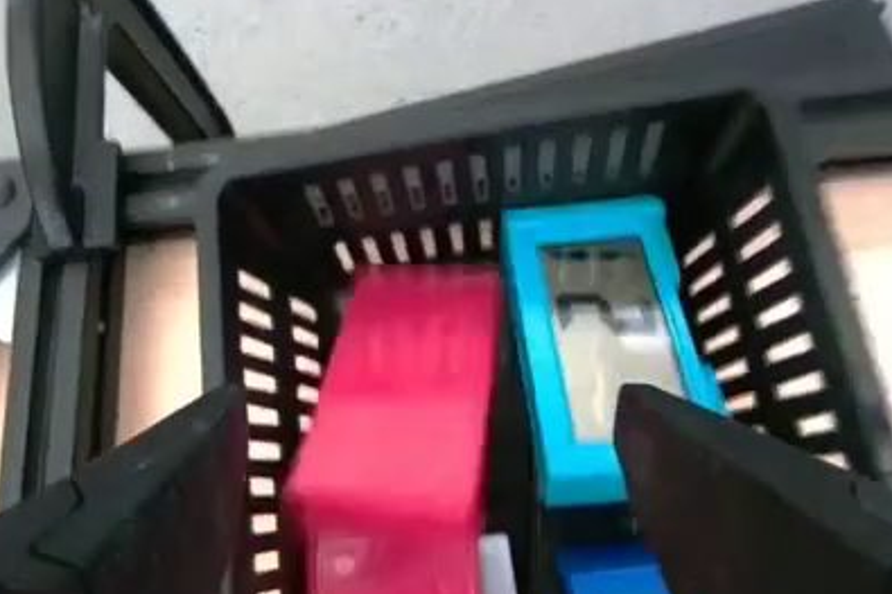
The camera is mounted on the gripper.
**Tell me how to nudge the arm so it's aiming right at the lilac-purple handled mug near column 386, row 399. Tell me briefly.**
I'd need a view that shows the lilac-purple handled mug, and this one doesn't.

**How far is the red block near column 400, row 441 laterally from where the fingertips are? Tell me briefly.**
0.3 cm left.

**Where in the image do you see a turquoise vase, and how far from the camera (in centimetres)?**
I can't tell, because I don't see any turquoise vase.

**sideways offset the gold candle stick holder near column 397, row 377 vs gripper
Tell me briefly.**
I can't find the gold candle stick holder in this picture.

